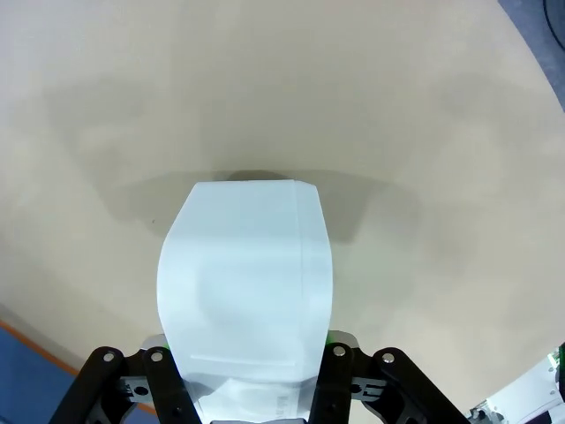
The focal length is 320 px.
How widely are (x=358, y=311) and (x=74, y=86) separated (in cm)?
19.3

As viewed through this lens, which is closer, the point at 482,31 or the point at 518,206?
the point at 482,31

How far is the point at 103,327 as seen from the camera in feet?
0.651

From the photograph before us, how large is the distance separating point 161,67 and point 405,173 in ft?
0.371

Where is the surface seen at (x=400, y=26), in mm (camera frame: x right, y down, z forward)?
(45, -74, 101)

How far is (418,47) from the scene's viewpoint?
0.345ft

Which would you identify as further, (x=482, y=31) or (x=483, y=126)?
(x=483, y=126)

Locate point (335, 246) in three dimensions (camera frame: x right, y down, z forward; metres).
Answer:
(0.026, 0.014, 0.157)

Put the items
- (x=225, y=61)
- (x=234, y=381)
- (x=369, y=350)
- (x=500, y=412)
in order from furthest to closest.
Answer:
(x=500, y=412) > (x=369, y=350) > (x=225, y=61) > (x=234, y=381)

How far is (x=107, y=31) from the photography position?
0.100 metres

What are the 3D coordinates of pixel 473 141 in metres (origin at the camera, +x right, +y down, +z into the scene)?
(0.087, -0.035, 0.125)

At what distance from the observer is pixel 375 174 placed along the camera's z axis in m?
0.135

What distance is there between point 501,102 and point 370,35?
6.9 cm

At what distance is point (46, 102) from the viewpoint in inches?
4.47

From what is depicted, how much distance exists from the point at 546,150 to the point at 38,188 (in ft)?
0.902

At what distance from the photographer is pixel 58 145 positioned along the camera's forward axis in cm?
12.6

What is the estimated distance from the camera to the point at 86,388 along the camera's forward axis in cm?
7.2

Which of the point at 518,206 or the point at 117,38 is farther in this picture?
the point at 518,206

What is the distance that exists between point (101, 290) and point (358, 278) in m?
0.159

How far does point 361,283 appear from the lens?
171 mm

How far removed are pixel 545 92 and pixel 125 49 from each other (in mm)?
191

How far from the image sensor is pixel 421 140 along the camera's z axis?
126 mm

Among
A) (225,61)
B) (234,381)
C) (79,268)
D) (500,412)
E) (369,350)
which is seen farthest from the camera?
(500,412)
